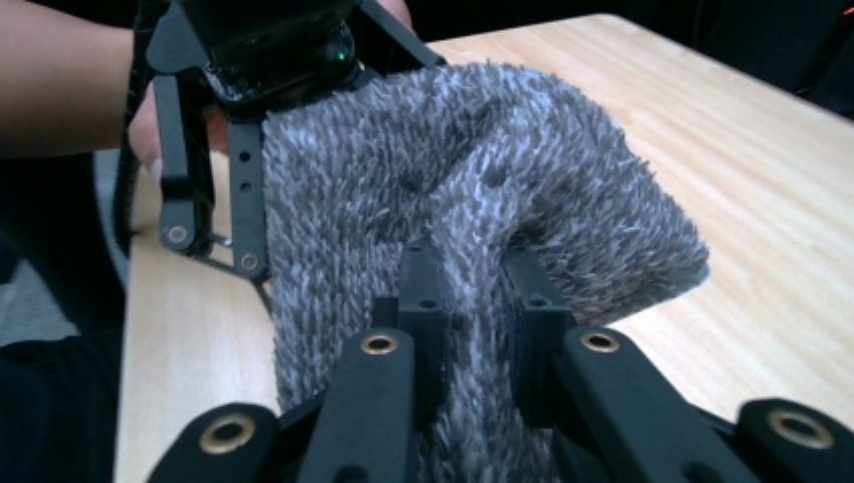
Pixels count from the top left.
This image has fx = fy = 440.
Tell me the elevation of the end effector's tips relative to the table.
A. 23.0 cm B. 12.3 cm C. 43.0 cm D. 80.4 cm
B.
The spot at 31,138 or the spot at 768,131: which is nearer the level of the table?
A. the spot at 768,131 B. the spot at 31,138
A.
